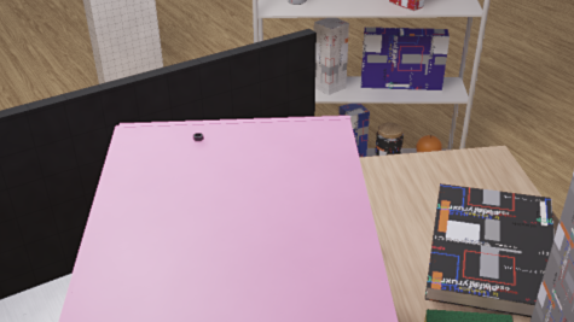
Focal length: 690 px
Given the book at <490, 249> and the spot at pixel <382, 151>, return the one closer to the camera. the book at <490, 249>
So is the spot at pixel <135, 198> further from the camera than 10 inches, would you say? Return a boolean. true
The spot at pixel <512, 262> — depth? about 33.0 inches
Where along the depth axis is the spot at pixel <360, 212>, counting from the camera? about 22.9 inches
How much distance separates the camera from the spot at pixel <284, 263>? about 20.8 inches
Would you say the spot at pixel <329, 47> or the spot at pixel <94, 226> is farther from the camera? the spot at pixel <329, 47>
